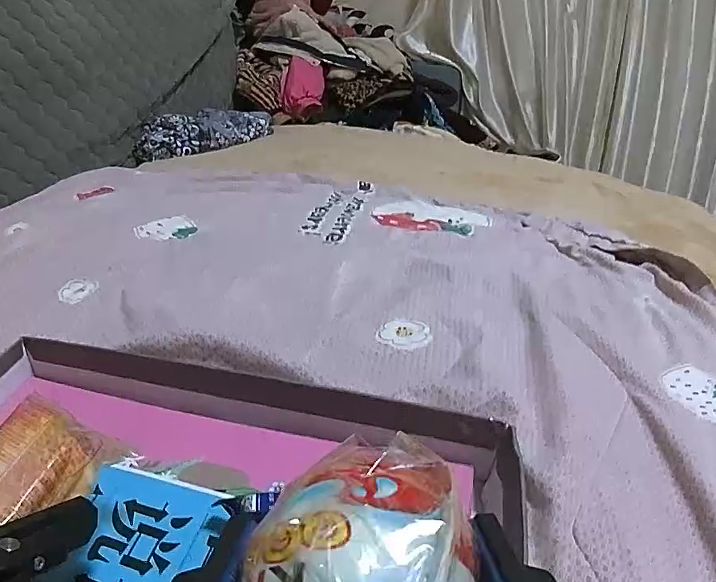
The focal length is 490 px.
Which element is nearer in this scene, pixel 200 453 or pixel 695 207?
pixel 200 453

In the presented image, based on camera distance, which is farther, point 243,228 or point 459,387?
point 243,228

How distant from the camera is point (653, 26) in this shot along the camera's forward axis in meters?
1.863

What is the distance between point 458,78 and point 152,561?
2.329 metres

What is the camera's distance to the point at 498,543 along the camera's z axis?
89 mm

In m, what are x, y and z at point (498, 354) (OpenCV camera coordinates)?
(0.091, 0.040, 0.311)

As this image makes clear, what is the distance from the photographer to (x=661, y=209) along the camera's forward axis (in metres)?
0.970

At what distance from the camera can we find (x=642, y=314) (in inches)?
15.68

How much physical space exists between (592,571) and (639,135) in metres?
2.518

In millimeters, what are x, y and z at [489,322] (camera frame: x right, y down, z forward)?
(95, 21, 349)

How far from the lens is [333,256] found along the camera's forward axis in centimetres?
44.9

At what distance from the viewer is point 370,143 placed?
1205mm

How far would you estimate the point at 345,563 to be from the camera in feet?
0.234

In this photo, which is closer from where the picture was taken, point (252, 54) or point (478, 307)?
point (478, 307)

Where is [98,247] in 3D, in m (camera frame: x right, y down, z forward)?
(-0.266, -0.057, 0.461)

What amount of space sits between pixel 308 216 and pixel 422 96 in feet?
4.535

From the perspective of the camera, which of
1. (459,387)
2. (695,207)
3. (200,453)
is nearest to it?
(200,453)

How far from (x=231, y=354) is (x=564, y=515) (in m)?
0.211

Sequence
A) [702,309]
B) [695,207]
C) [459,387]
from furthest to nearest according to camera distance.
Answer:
1. [695,207]
2. [702,309]
3. [459,387]

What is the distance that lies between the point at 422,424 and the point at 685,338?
0.294 m

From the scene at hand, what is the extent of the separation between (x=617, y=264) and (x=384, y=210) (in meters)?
0.280

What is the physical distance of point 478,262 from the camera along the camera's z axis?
449 millimetres

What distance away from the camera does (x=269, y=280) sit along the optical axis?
395mm
